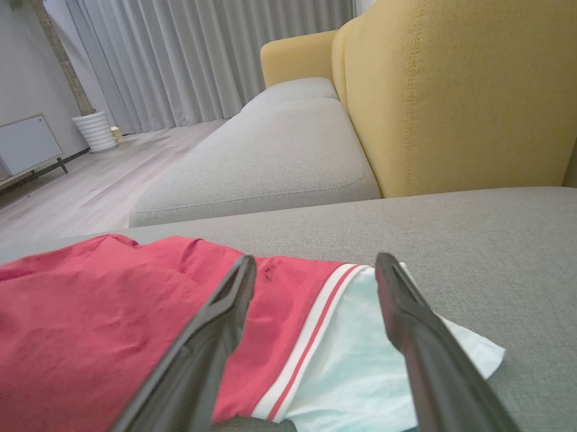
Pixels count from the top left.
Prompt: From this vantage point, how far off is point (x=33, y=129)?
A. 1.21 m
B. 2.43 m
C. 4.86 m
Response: B

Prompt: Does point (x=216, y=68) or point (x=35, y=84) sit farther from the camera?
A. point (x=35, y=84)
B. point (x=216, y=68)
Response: B

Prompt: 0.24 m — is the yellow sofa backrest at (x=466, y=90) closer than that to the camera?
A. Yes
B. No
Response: B

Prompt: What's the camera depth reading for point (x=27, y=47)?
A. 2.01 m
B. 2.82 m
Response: B

